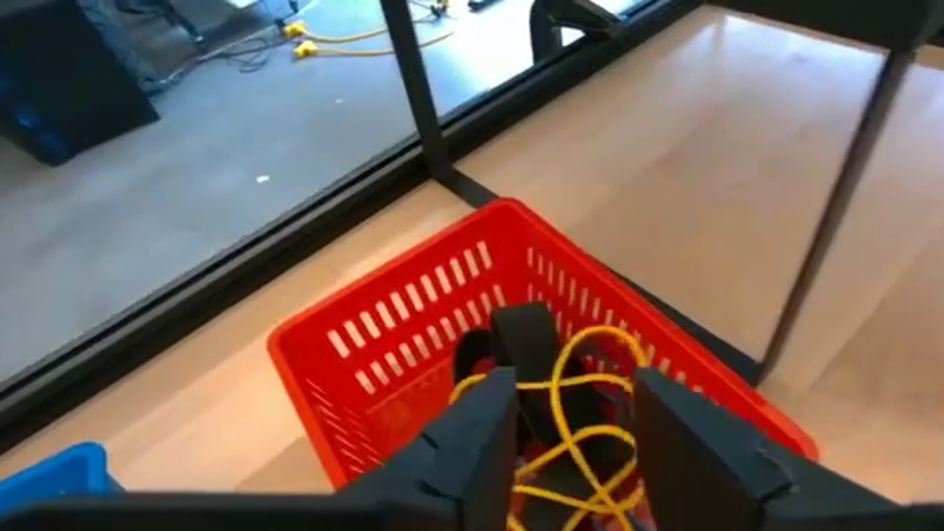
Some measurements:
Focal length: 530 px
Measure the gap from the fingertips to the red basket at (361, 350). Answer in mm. Measured at the fingertips, my distance to the red basket at (361, 350) is 132mm.
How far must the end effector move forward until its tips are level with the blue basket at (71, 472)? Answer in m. The along-axis distance from the fingertips to the blue basket at (71, 472) works out to 0.044m.
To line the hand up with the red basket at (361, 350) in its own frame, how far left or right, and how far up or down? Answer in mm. The alignment correction needed for the red basket at (361, 350) in the end effector's frame is 77mm left and 38mm down.
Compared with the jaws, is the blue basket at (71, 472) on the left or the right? Aligning the TCP with the blue basket at (71, 472) requires a shift to the left.
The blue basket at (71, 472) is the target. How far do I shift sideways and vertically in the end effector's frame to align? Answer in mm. To center the blue basket at (71, 472) on the tool axis, the gripper moves 158mm left and 56mm down.
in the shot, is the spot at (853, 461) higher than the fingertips No.
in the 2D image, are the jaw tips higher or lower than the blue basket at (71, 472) The jaw tips are higher in the 2D image.
